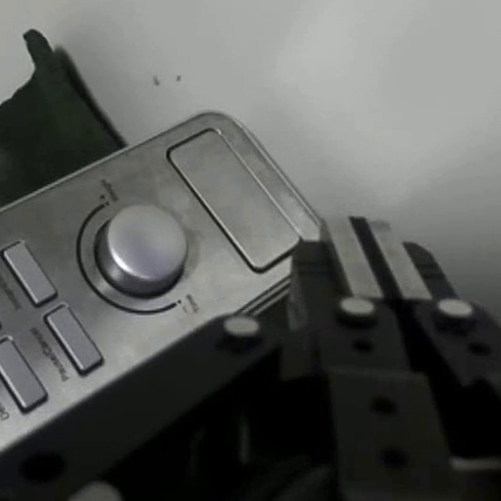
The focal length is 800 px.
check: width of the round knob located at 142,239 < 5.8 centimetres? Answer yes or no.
yes

